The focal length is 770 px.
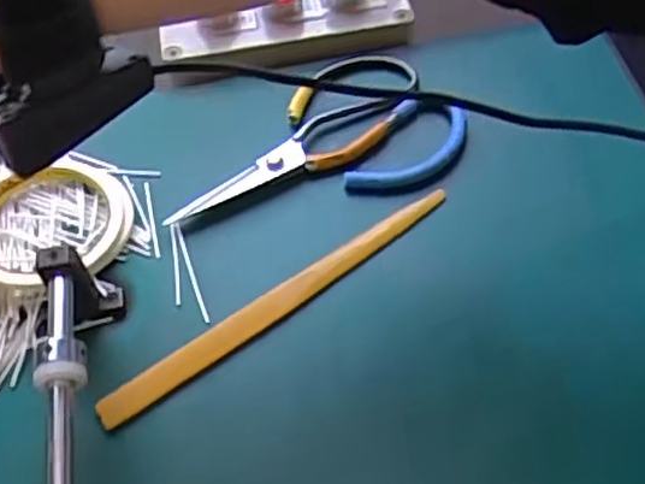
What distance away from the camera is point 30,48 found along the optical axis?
26.7 cm

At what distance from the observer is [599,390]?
0.455 metres

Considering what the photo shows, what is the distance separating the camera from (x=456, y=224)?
1.500ft

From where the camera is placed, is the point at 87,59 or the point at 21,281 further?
the point at 21,281

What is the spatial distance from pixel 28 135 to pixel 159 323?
148mm

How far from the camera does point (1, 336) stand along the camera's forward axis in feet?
1.351

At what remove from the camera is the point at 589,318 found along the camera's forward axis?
1.499 ft

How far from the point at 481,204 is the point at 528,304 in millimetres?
64

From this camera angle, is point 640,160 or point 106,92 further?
point 640,160

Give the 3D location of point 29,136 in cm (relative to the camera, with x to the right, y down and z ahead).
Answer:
(-11.7, -4.2, 30.5)

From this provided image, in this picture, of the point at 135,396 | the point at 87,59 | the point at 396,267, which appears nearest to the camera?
the point at 87,59

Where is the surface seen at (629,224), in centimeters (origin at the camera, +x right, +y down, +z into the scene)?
(17.8, -1.0, 45.7)

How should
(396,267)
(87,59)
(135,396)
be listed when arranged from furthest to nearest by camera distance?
(396,267), (135,396), (87,59)

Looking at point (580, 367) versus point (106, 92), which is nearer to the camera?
point (106, 92)

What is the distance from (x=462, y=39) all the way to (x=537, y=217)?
0.157 metres

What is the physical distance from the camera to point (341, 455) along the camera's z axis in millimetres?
434

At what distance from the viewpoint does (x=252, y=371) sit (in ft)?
1.359

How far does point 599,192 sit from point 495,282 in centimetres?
8.0

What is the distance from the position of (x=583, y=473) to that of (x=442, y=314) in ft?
0.401

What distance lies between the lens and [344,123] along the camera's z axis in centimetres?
50.0

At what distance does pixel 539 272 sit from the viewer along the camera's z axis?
0.458 meters

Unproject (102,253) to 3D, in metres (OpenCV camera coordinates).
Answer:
(-0.125, 0.007, 0.436)

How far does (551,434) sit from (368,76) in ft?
0.844
